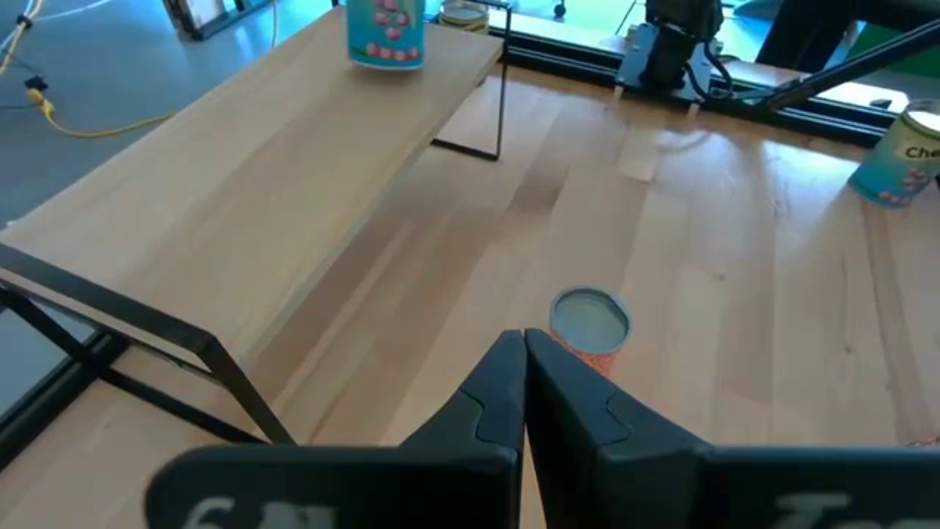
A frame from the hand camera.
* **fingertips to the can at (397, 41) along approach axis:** 33.5cm
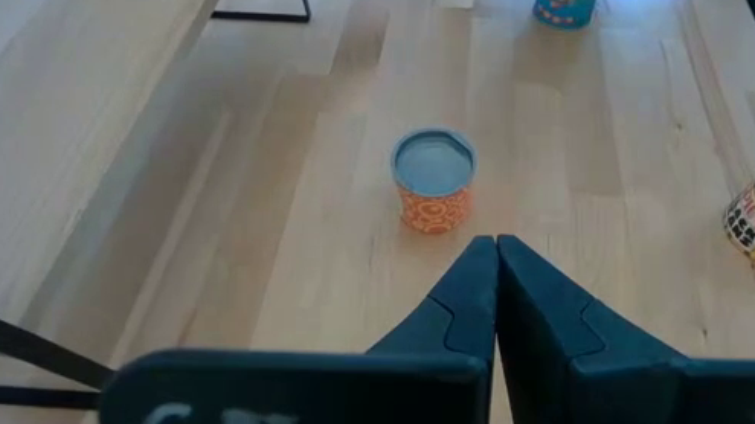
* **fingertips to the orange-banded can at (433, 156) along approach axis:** 27.2cm
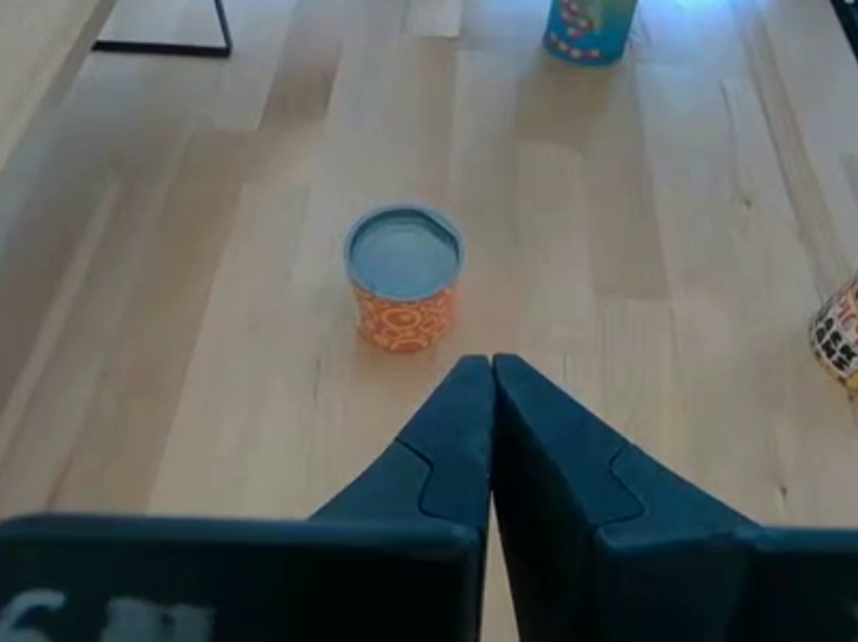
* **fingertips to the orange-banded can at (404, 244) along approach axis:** 27.2cm
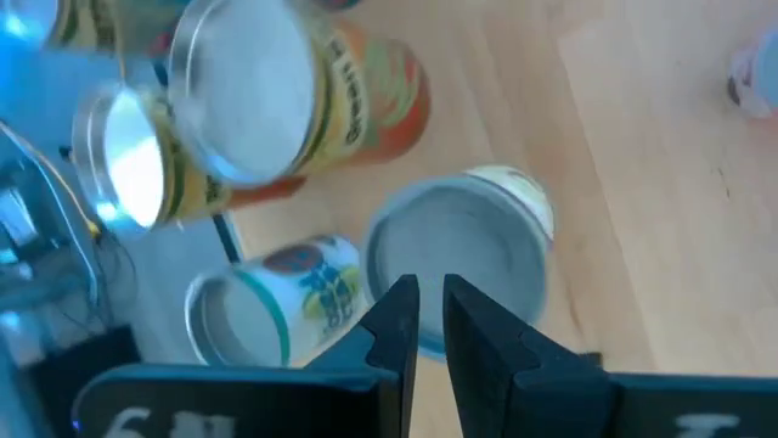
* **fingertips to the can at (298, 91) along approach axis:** 3.8cm
